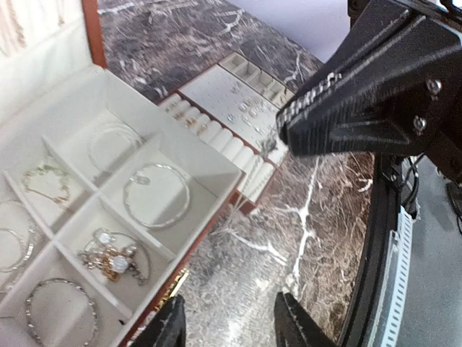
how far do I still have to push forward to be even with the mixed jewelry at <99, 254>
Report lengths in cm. Estimated 8.1 cm.
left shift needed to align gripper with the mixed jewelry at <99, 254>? Yes.
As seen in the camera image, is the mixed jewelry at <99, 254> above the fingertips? Yes.
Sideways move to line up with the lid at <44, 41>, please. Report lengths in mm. Roughly 153 mm to the left.
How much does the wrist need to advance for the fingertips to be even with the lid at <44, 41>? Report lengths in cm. About 11.6 cm.
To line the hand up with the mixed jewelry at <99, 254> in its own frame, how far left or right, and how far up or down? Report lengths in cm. Move the gripper 11.1 cm to the left and 5.3 cm down.
